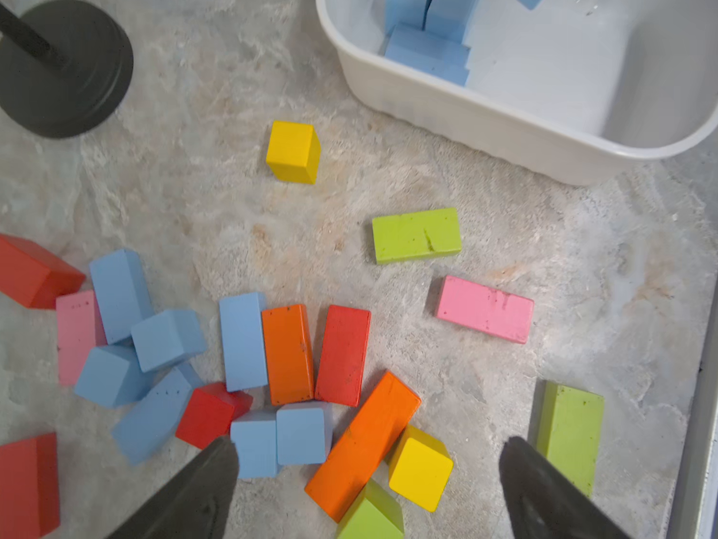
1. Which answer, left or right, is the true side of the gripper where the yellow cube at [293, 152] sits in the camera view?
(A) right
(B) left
(B)
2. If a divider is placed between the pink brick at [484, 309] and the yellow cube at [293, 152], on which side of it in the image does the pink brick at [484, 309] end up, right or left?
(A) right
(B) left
(A)
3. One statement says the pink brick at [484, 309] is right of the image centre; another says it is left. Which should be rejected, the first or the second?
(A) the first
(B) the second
(B)
